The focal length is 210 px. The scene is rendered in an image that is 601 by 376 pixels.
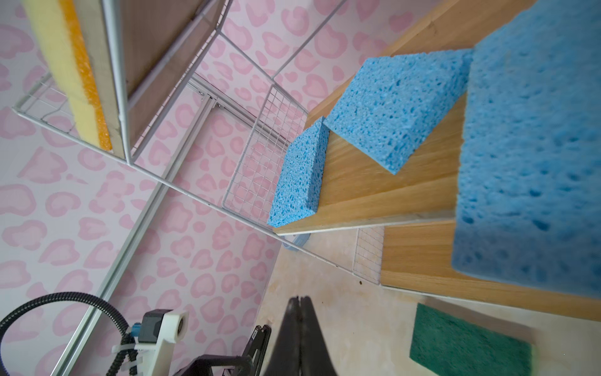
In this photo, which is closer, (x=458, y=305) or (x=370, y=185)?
(x=370, y=185)

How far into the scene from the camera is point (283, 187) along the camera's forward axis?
0.26 m

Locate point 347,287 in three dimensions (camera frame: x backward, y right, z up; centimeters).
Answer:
(-43.8, 10.4, -19.1)

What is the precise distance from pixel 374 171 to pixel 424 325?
0.26 meters

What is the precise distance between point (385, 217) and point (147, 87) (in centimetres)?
17.6

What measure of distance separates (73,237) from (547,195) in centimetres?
77.1

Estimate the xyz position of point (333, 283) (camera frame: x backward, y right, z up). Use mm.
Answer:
(-472, 80, -197)

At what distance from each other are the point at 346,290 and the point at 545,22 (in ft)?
1.43

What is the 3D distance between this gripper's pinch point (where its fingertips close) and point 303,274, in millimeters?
496

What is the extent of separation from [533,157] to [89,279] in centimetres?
77.5

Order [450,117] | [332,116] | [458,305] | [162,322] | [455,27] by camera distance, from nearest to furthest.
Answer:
[450,117], [455,27], [332,116], [162,322], [458,305]

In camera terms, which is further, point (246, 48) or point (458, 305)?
point (246, 48)

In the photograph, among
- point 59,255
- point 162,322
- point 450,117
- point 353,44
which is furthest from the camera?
point 59,255

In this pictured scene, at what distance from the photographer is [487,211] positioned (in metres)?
0.09

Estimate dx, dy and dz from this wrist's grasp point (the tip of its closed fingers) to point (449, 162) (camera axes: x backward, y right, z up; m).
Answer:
(-0.026, 0.087, 0.065)

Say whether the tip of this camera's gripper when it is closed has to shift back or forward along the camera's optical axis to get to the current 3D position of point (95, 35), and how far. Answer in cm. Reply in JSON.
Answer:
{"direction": "back", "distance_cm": 1.9}

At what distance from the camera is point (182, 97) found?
2.148 ft

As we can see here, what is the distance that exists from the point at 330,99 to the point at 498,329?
0.34m

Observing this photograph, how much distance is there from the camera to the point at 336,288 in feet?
1.51

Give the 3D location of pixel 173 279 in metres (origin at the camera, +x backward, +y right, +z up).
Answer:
(-0.613, -0.363, -0.247)

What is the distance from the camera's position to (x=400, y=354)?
31.8 cm

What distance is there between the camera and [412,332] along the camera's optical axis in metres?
0.32

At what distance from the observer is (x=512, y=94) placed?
0.09 meters

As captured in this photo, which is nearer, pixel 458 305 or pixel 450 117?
pixel 450 117

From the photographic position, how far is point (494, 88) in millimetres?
101

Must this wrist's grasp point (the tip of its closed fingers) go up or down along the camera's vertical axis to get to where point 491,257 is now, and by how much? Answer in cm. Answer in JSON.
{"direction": "up", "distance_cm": 2.7}

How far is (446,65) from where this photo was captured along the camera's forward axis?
132 mm
